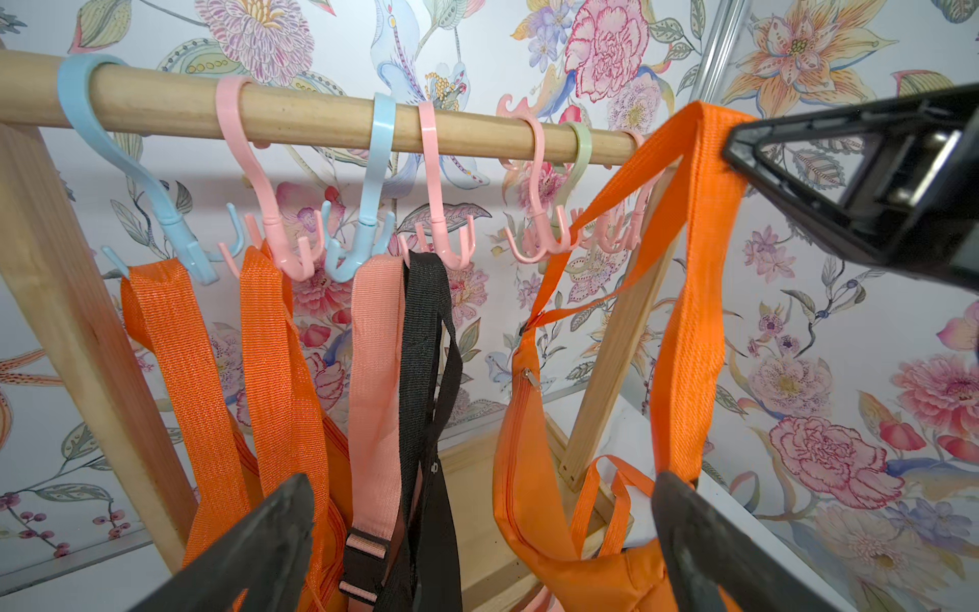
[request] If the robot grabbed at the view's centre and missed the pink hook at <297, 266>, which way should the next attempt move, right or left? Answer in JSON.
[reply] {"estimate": "left"}
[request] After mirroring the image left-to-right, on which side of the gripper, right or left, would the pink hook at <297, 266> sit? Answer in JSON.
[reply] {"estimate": "right"}
